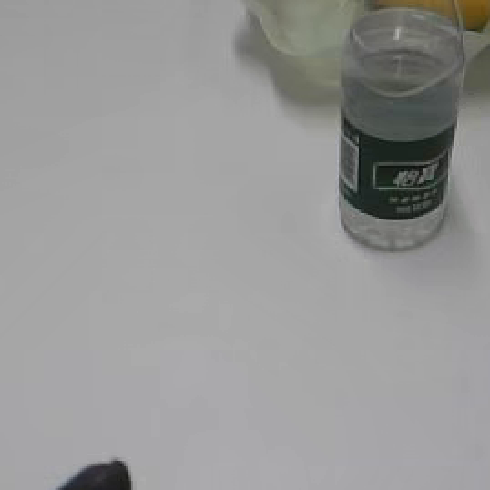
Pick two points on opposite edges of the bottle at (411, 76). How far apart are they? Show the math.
Physical span ≈ 5.5 cm
Edges: (343, 67), (460, 83)
Span in the image = √((460 - 343)² + (83 - 67)²) = 118 px
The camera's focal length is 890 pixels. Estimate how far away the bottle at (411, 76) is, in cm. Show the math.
Depth = focal length × physical span / span in the image = 890 × 5.5 / 118 = 41.5 cm
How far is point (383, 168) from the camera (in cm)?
43.8
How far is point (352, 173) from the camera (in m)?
0.452
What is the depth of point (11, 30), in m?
0.614
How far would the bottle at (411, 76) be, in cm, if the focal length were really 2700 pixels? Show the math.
Depth = focal length × physical span / span in the image = 2700 × 5.5 / 118 = 125.8 cm
